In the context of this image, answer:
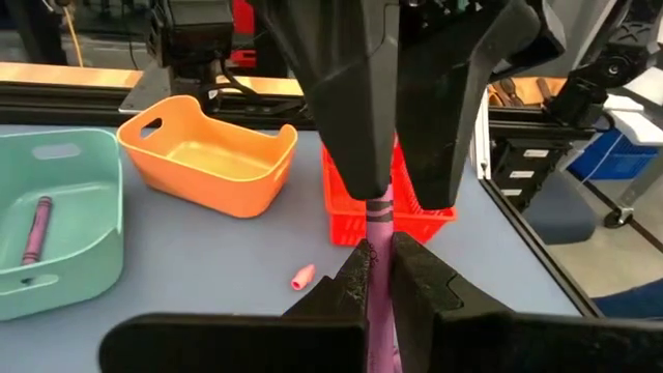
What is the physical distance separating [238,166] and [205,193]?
0.272ft

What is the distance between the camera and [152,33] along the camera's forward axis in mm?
374

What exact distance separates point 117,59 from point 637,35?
102.24 inches

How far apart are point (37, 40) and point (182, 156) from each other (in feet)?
5.99

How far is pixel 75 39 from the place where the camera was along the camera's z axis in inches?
68.71

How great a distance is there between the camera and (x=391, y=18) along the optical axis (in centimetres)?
8.9

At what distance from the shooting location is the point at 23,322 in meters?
0.23

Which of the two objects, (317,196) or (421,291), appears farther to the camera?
(317,196)

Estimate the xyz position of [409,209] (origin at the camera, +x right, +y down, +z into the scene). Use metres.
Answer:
(0.080, 0.021, 0.360)

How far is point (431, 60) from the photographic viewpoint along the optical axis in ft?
0.43

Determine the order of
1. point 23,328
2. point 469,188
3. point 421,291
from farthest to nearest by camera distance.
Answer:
point 469,188 → point 23,328 → point 421,291

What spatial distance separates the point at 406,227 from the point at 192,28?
0.979 ft

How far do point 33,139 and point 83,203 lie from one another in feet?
0.22

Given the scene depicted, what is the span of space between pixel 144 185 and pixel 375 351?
325 mm

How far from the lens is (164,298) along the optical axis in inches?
9.89

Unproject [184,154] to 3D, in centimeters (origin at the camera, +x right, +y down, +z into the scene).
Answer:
(-17.1, -4.0, 38.2)

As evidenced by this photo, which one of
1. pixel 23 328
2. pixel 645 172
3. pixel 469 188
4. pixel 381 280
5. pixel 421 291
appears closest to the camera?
pixel 421 291

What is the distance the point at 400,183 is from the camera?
0.39 m

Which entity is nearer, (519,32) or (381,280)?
(381,280)

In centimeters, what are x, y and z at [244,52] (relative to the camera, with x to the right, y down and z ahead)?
(-19.2, -29.5, 71.7)

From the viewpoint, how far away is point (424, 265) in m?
0.08

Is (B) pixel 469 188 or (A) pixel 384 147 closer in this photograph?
(A) pixel 384 147

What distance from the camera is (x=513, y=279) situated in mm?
315
